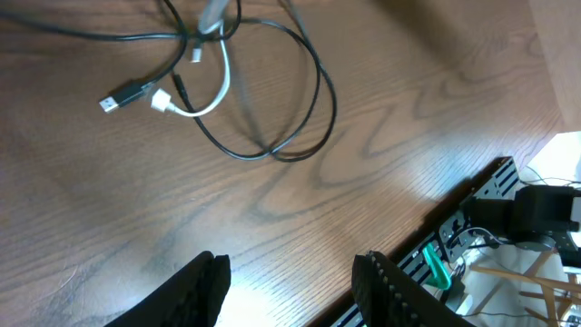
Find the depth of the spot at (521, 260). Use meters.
2.113 m
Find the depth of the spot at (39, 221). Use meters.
0.250 m
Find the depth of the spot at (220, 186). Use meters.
0.330 m
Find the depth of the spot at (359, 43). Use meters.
0.452 m
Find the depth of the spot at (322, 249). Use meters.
0.389 m
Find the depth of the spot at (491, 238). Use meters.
0.484 m
